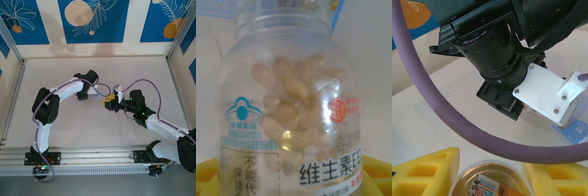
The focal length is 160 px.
Give me the range from the camera to the tan pills at <294, 110>. In centimetres, please.
Answer: 5.8 cm
In this picture, how far from the camera is the surface at <245, 72> (centimetres)?
Answer: 6.3 cm
Which would the camera see as farther away: the surface at <364, 80> or the surface at <306, 40>?
Answer: the surface at <364, 80>
quick q: the surface at <305, 75> farther from cam than the surface at <241, 19>? Yes or no?
Answer: no
Tell me the distance from the camera to the surface at <318, 83>. In centimetres, please.
Answer: 6.1 cm
If I'm looking through this camera, how far away is the surface at <263, 42> (centimetres)?
Answer: 6.9 cm
Could you work out the distance between the tan pills at <294, 110> and the surface at <241, 19> (centimetres)?
Answer: 6.1 cm
